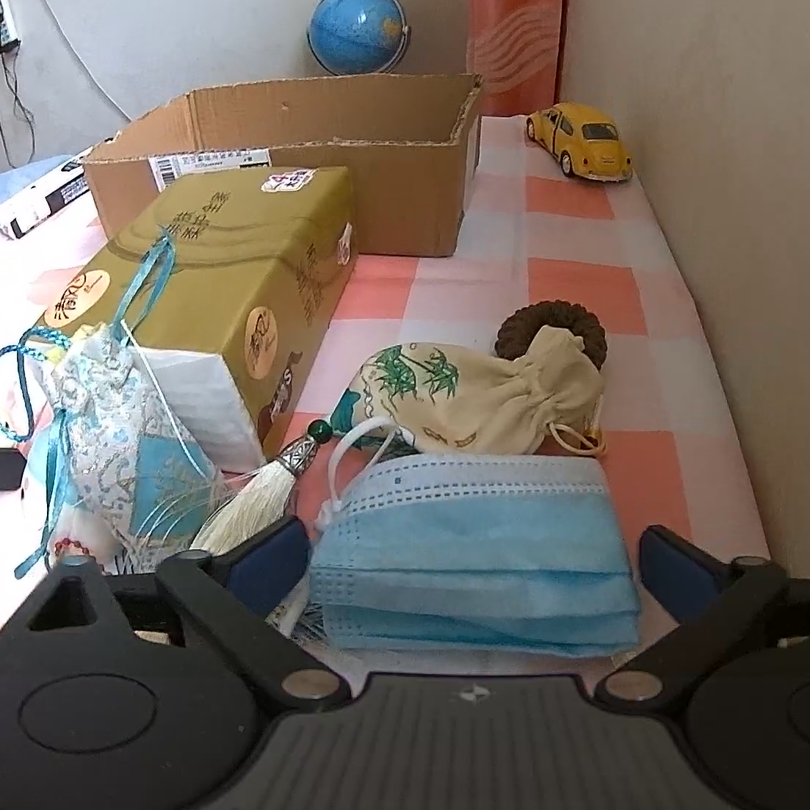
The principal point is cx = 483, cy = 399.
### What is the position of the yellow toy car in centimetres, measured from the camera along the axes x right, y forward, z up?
(7.5, 34.4, 18.2)

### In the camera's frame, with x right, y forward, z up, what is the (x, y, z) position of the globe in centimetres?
(-22.6, 86.6, 72.0)

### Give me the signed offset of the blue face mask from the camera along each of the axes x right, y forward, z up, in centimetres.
(-0.5, 12.1, -3.4)

